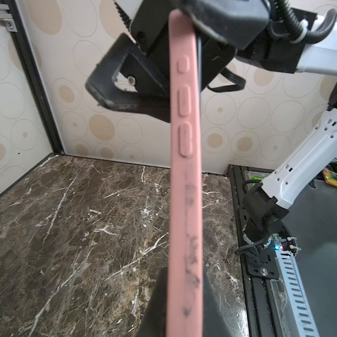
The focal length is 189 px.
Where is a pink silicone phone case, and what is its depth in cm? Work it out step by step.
Location: (183, 175)
Edge pixels: (170, 173), (201, 173)
Size in pixels = 201 - 170 = 31 px
True size ≈ 1.1 cm
Distance from the camera = focal length × true size / size in pixels = 189 × 1.1 / 31 = 6.7 cm
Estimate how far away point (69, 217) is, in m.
0.526
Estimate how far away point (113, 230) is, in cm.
50.1
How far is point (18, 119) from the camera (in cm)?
64.1
